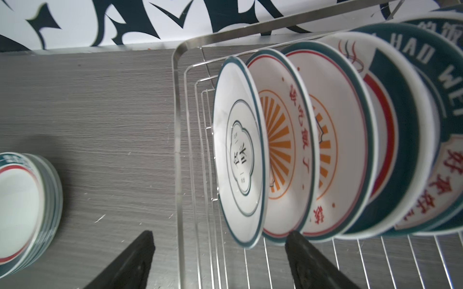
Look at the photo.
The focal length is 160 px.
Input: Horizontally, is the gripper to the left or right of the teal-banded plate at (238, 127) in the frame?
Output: Left
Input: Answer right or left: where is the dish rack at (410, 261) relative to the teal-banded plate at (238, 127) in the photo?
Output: Right
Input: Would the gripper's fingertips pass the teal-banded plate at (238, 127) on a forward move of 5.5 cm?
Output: No
